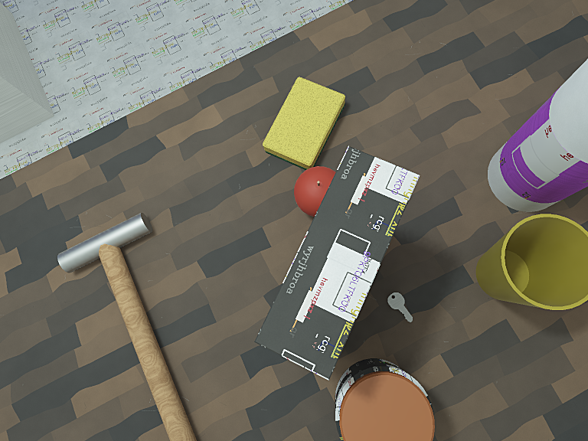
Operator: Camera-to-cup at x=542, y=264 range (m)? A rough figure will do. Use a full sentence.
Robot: The cup at x=542, y=264 has a depth from the camera of 0.47 m.
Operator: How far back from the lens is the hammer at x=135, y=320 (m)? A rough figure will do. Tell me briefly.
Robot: The hammer at x=135, y=320 is at a depth of 0.50 m.
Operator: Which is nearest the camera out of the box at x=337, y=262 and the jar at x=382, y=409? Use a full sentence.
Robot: Between the box at x=337, y=262 and the jar at x=382, y=409, the one more in the foreground is the box.
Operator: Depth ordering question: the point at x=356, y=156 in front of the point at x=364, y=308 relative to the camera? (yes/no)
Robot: yes
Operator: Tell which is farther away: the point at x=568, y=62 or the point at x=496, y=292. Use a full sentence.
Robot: Between the point at x=568, y=62 and the point at x=496, y=292, the greater distance from the camera belongs to the point at x=568, y=62.
